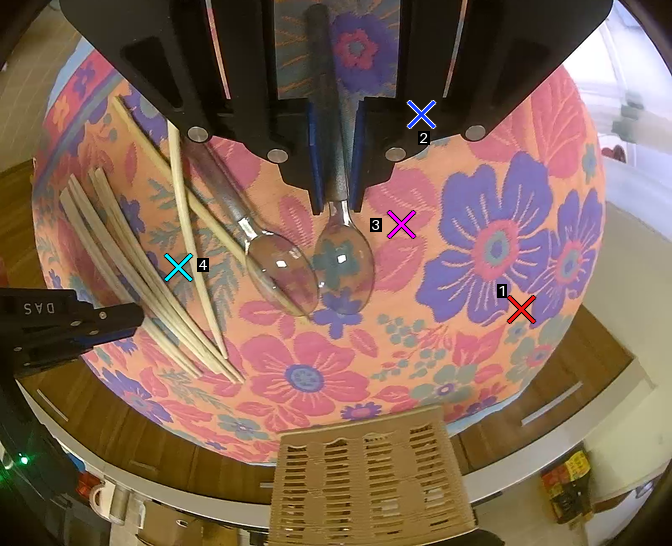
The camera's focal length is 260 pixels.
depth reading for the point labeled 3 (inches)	5
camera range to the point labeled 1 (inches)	7
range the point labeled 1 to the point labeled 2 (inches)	7
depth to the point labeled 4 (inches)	6
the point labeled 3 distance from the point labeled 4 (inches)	6
